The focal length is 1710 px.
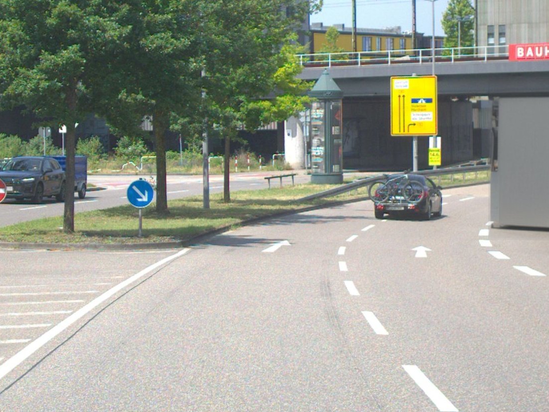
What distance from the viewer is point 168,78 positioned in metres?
36.6

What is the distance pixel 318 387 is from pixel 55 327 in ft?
16.8

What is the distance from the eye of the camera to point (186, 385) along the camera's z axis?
42.3ft

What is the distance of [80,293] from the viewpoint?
22.3 meters

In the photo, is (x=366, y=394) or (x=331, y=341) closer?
(x=366, y=394)

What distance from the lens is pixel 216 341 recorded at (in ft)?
53.8

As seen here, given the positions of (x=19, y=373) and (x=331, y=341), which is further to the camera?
(x=331, y=341)

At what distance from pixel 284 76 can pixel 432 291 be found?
1377 inches

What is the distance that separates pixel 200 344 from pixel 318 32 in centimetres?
3703

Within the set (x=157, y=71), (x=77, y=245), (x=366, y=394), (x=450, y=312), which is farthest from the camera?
(x=157, y=71)

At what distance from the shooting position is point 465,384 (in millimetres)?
13398

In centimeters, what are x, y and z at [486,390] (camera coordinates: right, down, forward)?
(160, 138, 1297)

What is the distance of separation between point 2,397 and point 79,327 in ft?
18.6

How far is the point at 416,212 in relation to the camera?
54269 millimetres

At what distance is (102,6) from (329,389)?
23.6 m

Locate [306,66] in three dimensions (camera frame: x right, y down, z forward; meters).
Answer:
(1.11, -4.80, 59.38)

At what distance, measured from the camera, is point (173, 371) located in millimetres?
13878

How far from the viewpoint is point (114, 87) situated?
128 feet

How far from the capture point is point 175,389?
1263cm

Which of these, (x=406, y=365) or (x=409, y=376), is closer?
(x=409, y=376)

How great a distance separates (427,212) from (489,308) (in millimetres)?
31732

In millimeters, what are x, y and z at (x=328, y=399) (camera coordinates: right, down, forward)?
(383, 1373, 12240)

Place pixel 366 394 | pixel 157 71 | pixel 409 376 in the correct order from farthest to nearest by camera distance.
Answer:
1. pixel 157 71
2. pixel 409 376
3. pixel 366 394
